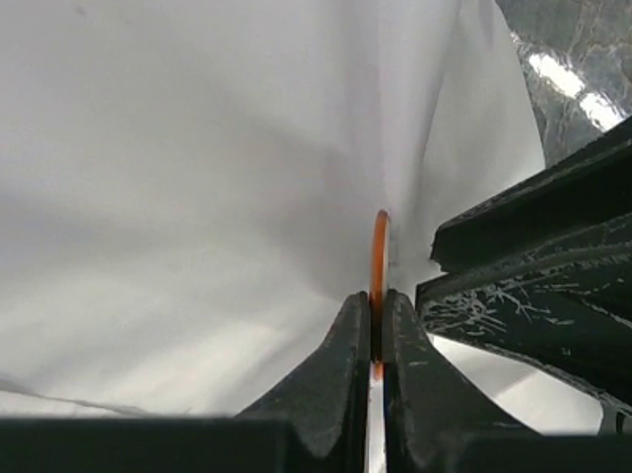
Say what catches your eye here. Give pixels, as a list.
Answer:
- brooch (379, 252)

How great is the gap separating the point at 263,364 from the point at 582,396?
147mm

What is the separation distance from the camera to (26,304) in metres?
0.169

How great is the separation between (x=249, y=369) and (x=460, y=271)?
91 mm

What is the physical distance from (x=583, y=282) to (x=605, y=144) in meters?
0.032

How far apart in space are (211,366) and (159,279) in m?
0.035

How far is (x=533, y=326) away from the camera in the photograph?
0.136m

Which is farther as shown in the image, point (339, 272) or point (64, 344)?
point (339, 272)

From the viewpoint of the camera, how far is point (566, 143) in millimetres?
261

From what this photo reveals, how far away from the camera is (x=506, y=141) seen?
20.3cm

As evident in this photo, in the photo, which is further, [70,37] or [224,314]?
[224,314]

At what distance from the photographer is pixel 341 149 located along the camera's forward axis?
0.621 feet

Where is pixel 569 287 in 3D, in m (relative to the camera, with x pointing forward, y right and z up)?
(0.124, 0.052, -0.011)

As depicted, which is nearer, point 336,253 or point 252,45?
point 252,45

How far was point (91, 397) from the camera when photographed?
185 millimetres

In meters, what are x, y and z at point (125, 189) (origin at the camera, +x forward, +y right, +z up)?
(0.171, -0.050, 0.013)

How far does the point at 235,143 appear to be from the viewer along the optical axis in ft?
0.590

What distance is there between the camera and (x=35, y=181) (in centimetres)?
16.0
